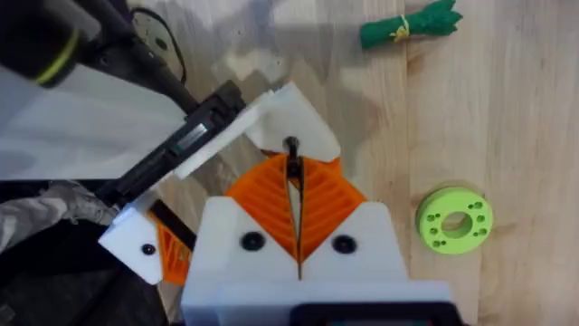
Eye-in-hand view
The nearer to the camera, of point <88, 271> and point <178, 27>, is point <178, 27>.
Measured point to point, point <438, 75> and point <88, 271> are 180.7 centimetres apart.
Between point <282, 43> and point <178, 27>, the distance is 11.3 centimetres.
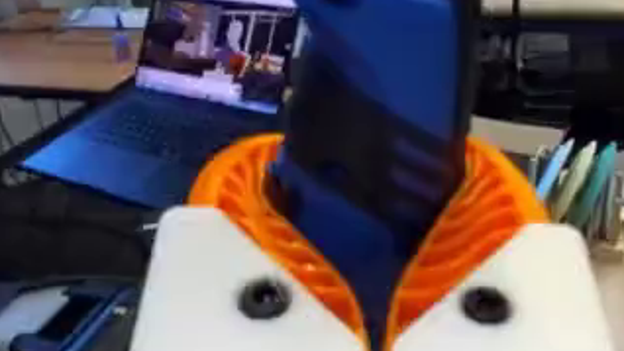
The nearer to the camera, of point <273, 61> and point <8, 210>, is point <273, 61>.
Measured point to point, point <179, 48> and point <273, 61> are 19.3 centimetres apart.
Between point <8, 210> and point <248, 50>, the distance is 164.4 centimetres.
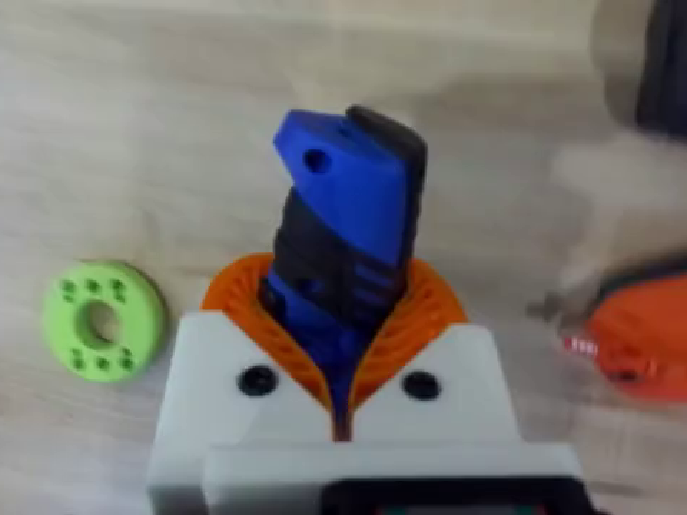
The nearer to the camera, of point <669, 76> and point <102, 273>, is point <669, 76>.
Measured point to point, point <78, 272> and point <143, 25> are 18.3 centimetres apart.
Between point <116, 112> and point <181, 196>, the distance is 7.6 centimetres.
